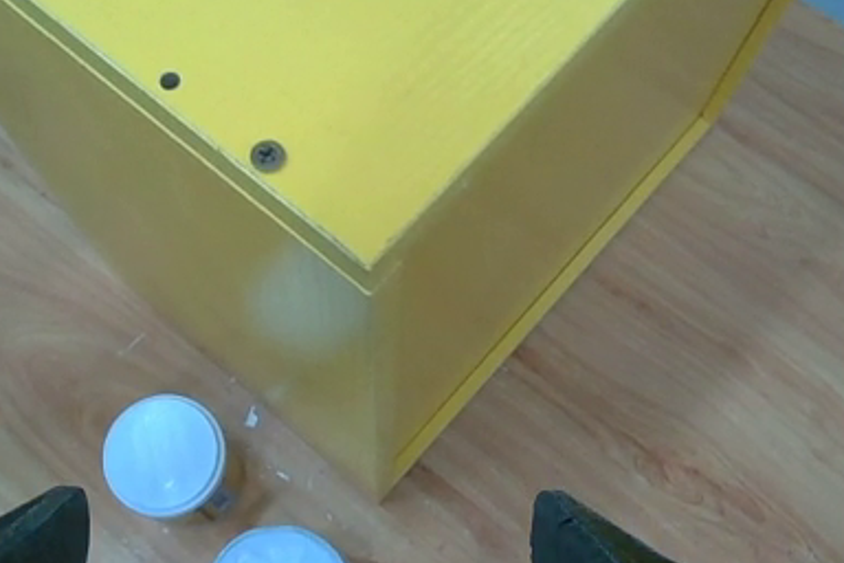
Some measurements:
- What distance separates the white-lidded can near 170,471 from the camera?
- 457 mm.
- Would a 100 mm slot accommodate the white-lidded can near 170,471 widthwise?
- Yes.
